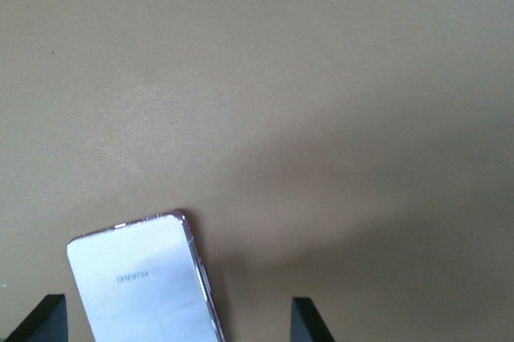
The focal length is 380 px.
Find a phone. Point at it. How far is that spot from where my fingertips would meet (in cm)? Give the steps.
Where the fingertips would meet: at (182, 306), depth: about 16.4 cm
Phone: at (140, 279), depth: about 21.7 cm
Ahead = object depth - fingertip depth = 21.7 - 16.4 = 5.3 cm
Right of the fingertips: about -2.7 cm
Down from the fingertips: about 0.4 cm
Distance = sqrt(ahead^2 + right^2 + down^2) = sqrt(5.3^2 + (-2.7)^2 + 0.4^2) = 6.0 cm
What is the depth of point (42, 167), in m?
0.239
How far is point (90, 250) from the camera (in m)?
0.222
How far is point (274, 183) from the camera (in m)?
0.217
